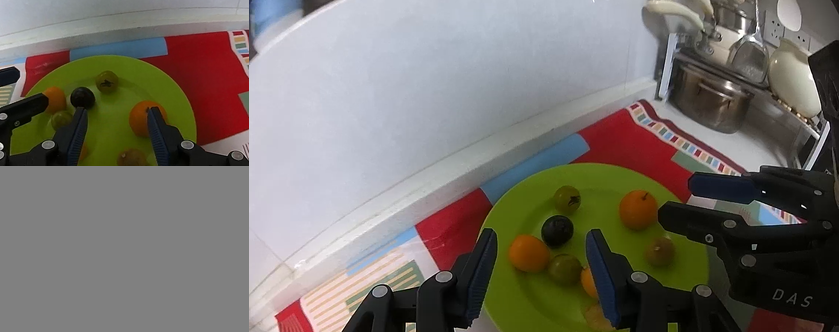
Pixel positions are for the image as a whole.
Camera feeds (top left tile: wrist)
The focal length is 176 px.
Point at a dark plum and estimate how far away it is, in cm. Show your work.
Position in the image: (82, 97)
Endpoints: (70, 95), (95, 100)
Size in pixels = √((95 - 70)² + (100 - 95)²) = 25 px
Physical size ≈ 3.2 cm
Distance = focal length × physical size / size in pixels = 176 × 3.2 / 25 = 22.5 cm
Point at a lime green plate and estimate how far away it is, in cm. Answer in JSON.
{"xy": [174, 90], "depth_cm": 20.6}
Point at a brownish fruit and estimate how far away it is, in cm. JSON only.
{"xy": [132, 160], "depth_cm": 14.5}
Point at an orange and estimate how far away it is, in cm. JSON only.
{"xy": [56, 99], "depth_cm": 20.2}
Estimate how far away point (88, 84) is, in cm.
24.3
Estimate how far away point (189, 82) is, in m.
0.232
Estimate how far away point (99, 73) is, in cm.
23.0
